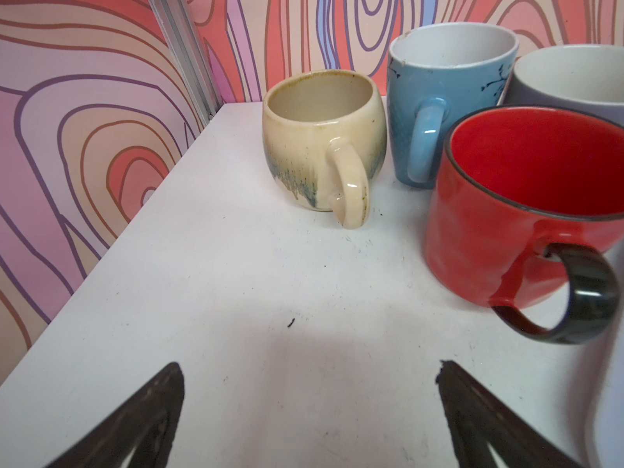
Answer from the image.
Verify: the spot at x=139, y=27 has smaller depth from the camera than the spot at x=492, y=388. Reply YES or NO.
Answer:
NO
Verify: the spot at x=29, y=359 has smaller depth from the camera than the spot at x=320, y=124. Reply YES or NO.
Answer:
NO
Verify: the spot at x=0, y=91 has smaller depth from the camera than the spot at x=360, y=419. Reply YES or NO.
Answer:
NO
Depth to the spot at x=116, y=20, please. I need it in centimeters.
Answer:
30.7 cm
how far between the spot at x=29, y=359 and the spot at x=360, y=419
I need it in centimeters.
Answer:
24.2 cm
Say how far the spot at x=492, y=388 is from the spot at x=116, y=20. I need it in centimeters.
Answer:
48.6 cm
